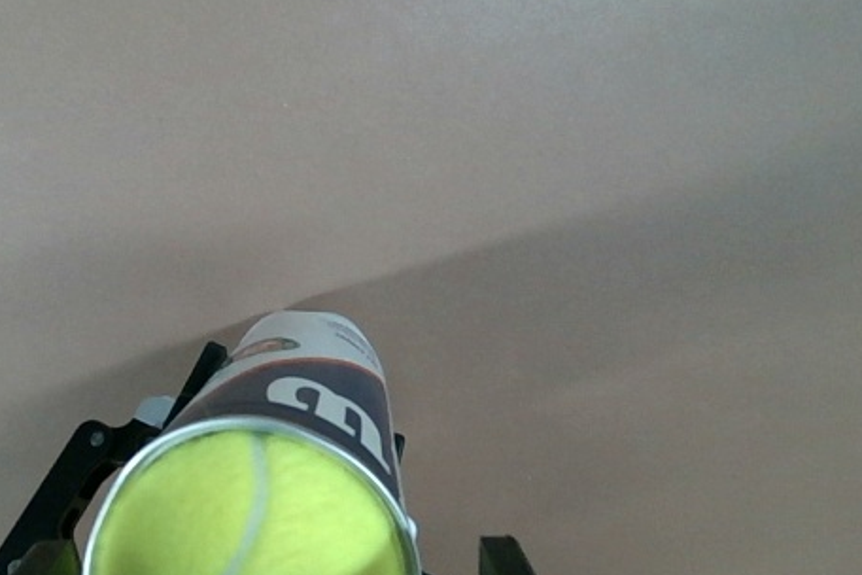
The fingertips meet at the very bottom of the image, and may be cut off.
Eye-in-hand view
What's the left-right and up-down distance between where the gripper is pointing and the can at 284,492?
Right 0.2 cm / up 2.0 cm
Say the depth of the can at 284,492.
Approximately 14.9 cm
